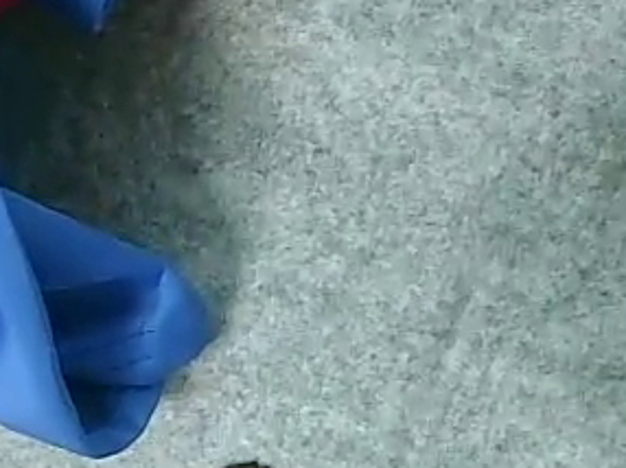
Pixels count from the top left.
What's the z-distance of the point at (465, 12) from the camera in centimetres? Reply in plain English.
Relative to the camera, the point at (465, 12) sits at a depth of 25.7 cm.

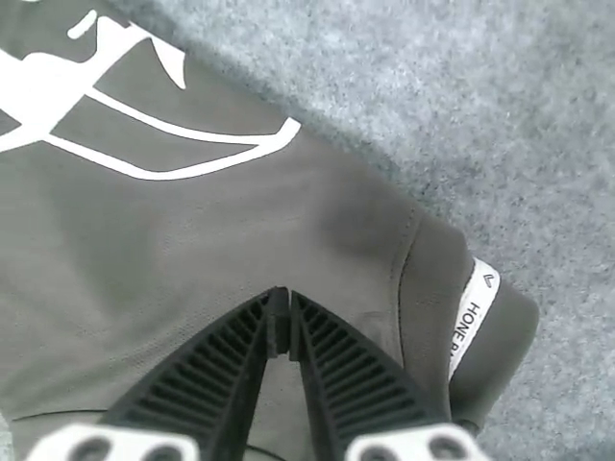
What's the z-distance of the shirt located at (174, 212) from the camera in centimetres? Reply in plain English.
Relative to the camera, the shirt located at (174, 212) sits at a depth of 14.3 cm.

